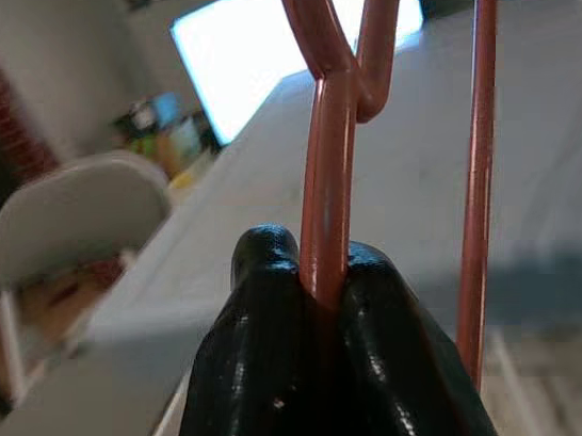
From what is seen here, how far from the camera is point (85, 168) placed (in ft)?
2.654

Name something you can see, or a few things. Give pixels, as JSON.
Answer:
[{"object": "thin pinkish-red plastic hanger", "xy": [327, 180]}]

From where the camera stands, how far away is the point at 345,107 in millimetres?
77

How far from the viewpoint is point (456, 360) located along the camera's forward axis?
6.2cm

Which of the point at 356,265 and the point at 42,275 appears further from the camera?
the point at 42,275

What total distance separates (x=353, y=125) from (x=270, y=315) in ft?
0.124

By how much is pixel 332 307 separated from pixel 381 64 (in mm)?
51

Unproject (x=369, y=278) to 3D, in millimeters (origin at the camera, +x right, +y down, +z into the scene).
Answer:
(13, 10, 69)

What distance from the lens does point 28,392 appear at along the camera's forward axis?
33.43 inches

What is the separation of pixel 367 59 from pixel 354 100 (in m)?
0.014

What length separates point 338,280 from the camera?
70 millimetres

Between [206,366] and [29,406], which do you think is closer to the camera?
[206,366]

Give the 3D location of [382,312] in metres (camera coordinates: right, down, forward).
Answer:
(0.013, 0.014, 0.063)

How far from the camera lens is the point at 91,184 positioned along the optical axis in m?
0.800

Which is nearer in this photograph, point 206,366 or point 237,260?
point 206,366

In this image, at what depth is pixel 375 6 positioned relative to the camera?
9.2 cm

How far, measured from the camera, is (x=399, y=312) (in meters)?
0.063

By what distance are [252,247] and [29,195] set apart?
92.3 centimetres
